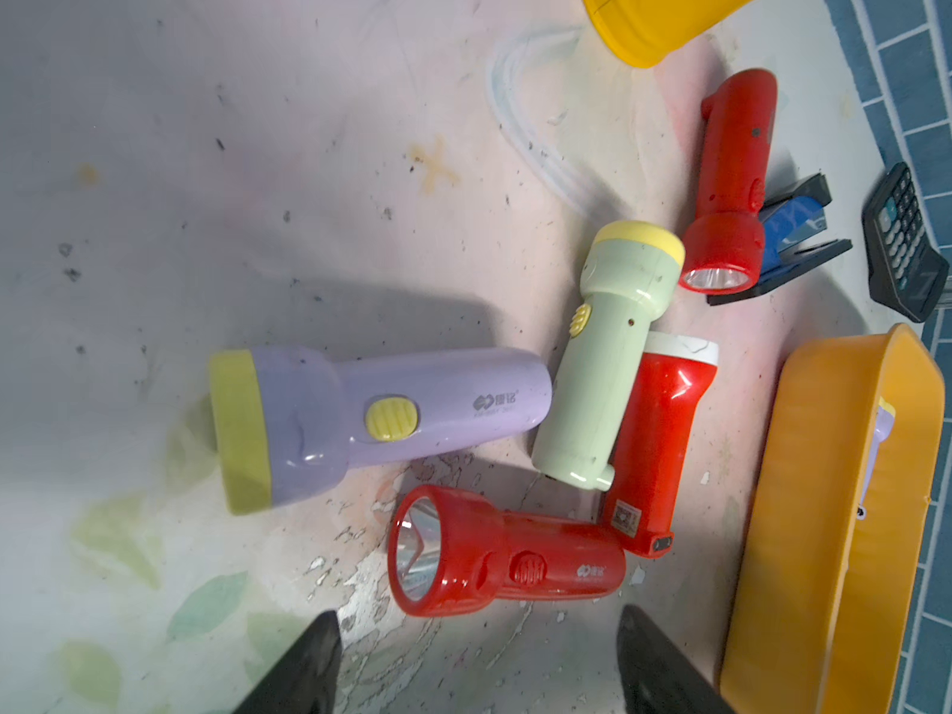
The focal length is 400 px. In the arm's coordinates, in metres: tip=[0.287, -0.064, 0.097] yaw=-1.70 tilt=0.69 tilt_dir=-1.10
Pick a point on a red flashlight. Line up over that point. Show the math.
Red flashlight: pixel (470, 555)
Spot straight below the gripper: (361, 497)
Offset right in the image ≈ 0.025 m
Offset up in the image ≈ -0.012 m
Image right, in the arm's axes = (cos(yaw), sin(yaw)) = (cos(-1.70), sin(-1.70)) = (-0.129, -0.992)
Image up, in the arm's axes = (-sin(yaw), cos(yaw)) = (0.992, -0.129)
Move = offset right · image right + offset up · image up = 0.025 · (-0.129, -0.992) + (-0.012) · (0.992, -0.129) = (-0.015, -0.023) m
Target = tip + move = (0.287, -0.064) + (-0.015, -0.023) = (0.272, -0.087) m
Length of the move = √((-0.015)² + (-0.023)²) = 0.027 m
Already lined up (within 0.02 m)? 0.027 ≥ 0.02, so no
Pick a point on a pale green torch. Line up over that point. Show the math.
Pale green torch: pixel (634, 262)
Spot straight below the gripper: (361, 497)
Offset right in the image ≈ 0.118 m
Offset up in the image ≈ 0.093 m
Image right, in the arm's axes = (cos(yaw), sin(yaw)) = (cos(-1.70), sin(-1.70)) = (-0.129, -0.992)
Image up, in the arm's axes = (-sin(yaw), cos(yaw)) = (0.992, -0.129)
Move = offset right · image right + offset up · image up = 0.118 · (-0.129, -0.992) + 0.093 · (0.992, -0.129) = (0.077, -0.129) m
Target = tip + move = (0.287, -0.064) + (0.077, -0.129) = (0.364, -0.193) m
Length of the move = √(0.077² + (-0.129)²) = 0.150 m
Already lined up (within 0.02 m)? 0.150 ≥ 0.02, so no
